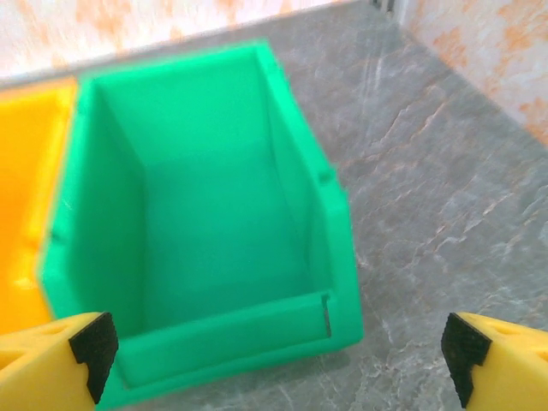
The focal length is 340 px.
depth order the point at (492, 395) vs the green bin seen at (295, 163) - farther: the green bin seen at (295, 163)
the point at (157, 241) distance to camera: 8.6 inches
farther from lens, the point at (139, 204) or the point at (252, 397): the point at (139, 204)
